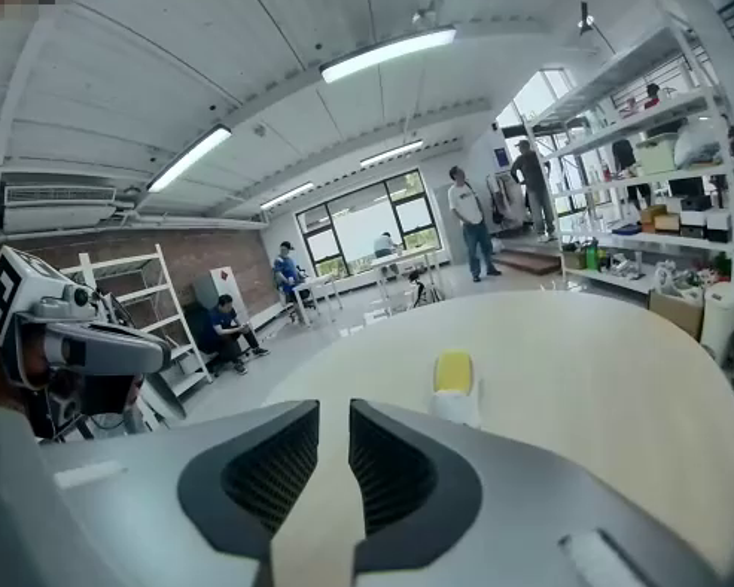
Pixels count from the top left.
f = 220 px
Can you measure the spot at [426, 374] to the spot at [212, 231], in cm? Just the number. 513.6
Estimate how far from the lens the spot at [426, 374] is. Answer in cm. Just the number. 50.2
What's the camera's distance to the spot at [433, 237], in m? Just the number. 5.349
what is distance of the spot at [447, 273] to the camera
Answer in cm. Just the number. 468.9
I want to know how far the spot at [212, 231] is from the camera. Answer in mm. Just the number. 4031
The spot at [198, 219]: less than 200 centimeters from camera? no
